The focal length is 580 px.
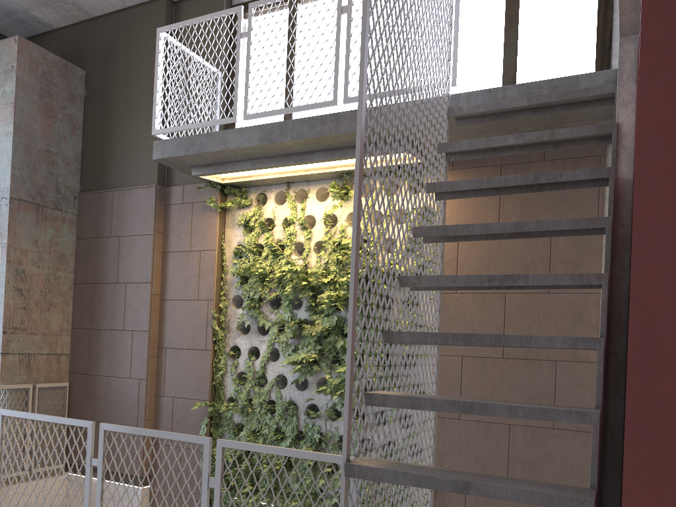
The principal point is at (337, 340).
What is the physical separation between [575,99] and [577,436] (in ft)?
7.48

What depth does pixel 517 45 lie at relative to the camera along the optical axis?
4653 mm

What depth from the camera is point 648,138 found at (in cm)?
133

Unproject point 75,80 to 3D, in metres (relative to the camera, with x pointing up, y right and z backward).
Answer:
(2.89, -2.92, -6.44)

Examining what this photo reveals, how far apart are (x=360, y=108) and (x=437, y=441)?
2897 millimetres

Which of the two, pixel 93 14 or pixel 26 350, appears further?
pixel 93 14

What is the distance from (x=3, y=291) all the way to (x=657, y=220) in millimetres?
6061

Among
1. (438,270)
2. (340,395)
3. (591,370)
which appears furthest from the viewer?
(340,395)

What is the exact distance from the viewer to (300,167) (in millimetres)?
5046

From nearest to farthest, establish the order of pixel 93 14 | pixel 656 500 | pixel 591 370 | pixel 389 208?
1. pixel 656 500
2. pixel 389 208
3. pixel 591 370
4. pixel 93 14

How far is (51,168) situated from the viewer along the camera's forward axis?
621cm

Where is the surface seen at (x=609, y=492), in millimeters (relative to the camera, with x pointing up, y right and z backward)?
(-796, 1428, -3044)

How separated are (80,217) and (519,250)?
15.7 feet

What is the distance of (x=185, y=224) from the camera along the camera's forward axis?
19.6 ft

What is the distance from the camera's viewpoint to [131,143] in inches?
244

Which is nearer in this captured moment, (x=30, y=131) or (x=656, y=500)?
(x=656, y=500)

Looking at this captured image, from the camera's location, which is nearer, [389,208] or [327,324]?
[389,208]

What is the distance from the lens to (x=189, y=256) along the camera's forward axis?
233 inches

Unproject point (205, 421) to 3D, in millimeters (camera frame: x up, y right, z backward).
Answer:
(-801, -1312, -5739)

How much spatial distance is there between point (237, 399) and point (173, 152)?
2.31 metres

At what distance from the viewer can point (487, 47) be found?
4793mm

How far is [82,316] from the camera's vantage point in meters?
6.42

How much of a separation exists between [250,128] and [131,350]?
2.76m
